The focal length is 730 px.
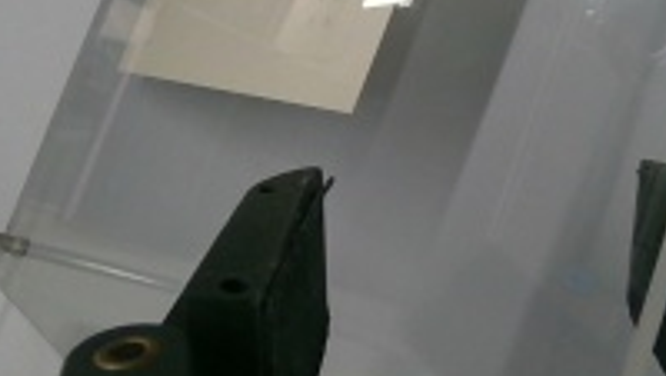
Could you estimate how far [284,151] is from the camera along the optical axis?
19.5cm

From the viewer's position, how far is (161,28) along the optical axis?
0.251 metres

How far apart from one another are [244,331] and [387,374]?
0.085m

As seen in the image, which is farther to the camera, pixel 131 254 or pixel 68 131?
pixel 68 131

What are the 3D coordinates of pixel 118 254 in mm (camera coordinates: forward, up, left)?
(232, -21, 66)

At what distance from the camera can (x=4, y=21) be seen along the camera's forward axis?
34.3 centimetres

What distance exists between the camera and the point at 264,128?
20.3cm

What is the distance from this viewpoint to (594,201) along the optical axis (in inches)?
4.90

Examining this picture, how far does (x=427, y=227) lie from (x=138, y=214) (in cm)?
10.8

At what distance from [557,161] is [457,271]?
0.032 metres

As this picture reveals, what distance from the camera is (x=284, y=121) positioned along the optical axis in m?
0.198

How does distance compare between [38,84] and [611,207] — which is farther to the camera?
[38,84]

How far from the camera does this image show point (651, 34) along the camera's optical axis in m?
0.128

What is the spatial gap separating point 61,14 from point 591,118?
0.243 m

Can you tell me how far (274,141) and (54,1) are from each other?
16.8 centimetres

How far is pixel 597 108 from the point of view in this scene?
132 mm

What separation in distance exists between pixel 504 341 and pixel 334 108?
3.04 inches

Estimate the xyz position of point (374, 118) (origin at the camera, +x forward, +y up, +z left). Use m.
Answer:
(0.178, 0.017, -0.011)

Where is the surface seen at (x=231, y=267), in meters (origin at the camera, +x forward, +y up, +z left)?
(0.082, -0.009, 0.011)

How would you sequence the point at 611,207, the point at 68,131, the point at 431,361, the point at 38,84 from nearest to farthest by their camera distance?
the point at 611,207 → the point at 431,361 → the point at 68,131 → the point at 38,84

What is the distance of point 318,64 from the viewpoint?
196 mm

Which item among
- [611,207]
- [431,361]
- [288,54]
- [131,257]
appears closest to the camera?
[611,207]

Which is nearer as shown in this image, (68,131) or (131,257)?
(131,257)
